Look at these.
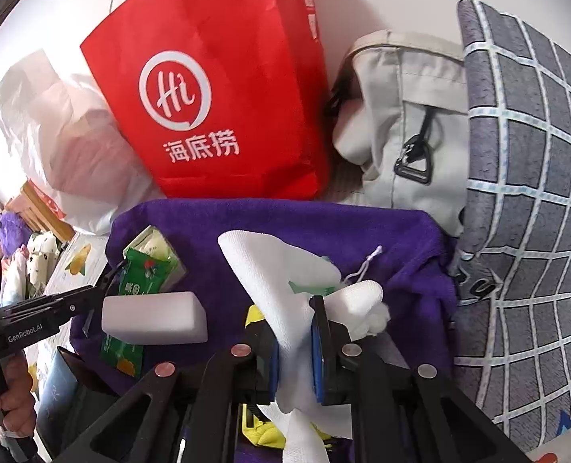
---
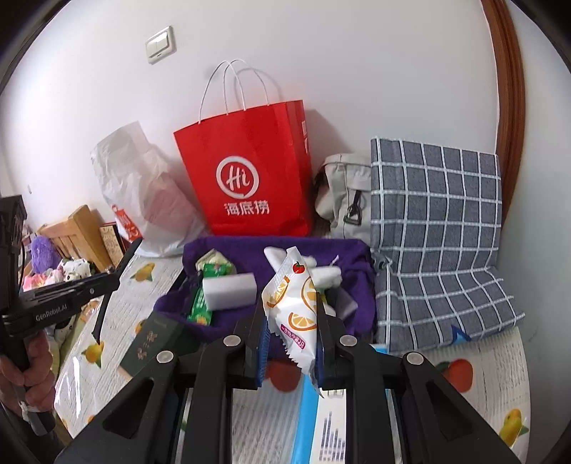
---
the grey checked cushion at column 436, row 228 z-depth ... 29.0cm
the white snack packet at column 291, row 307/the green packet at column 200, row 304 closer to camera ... the white snack packet
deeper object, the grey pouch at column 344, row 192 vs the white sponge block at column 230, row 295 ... the grey pouch
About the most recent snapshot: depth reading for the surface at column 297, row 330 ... 8.9cm
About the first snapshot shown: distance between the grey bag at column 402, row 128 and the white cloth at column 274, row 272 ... 15.7cm
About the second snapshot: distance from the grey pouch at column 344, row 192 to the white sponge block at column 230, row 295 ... 26.0cm
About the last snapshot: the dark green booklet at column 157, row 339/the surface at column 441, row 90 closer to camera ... the dark green booklet at column 157, row 339
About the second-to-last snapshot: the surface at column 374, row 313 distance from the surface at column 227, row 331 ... 12.4cm
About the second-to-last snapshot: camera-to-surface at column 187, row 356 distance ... 18.0cm
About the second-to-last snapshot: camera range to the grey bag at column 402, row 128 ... 17.3cm
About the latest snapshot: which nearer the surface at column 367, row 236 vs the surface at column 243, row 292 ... the surface at column 243, row 292
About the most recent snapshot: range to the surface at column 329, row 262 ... 38.4cm
